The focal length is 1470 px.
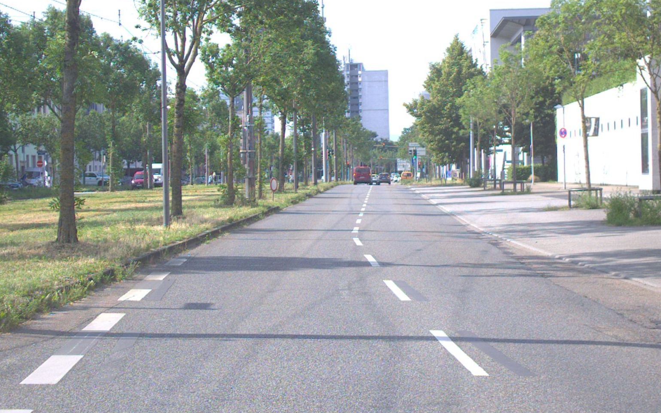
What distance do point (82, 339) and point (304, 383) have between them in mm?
3381

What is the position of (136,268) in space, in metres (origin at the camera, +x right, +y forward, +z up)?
(-2.75, 20.82, -0.88)

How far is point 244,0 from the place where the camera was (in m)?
34.0

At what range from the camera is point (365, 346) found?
1315cm

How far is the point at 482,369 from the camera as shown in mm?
11637

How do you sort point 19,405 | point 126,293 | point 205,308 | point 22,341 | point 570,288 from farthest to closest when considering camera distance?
point 570,288 → point 126,293 → point 205,308 → point 22,341 → point 19,405

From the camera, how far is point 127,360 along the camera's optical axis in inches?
476

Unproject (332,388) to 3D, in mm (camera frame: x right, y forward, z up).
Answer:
(12, 10575, -1297)

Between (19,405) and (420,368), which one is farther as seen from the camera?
(420,368)

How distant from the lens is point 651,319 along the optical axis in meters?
16.0

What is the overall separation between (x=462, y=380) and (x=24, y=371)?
3.40m

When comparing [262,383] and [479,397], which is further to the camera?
[262,383]

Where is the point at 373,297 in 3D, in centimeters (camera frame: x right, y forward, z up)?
(54, 1825, -112)

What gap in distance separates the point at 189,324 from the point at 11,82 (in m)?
50.4

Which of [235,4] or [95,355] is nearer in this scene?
[95,355]

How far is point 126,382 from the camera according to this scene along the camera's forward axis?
1088 cm

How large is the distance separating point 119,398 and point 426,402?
212 cm

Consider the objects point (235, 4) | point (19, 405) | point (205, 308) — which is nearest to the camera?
point (19, 405)

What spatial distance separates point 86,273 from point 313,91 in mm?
52987

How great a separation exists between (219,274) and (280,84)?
29128 millimetres

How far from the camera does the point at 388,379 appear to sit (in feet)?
36.4

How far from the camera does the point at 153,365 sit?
470 inches

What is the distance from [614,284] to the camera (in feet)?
67.4
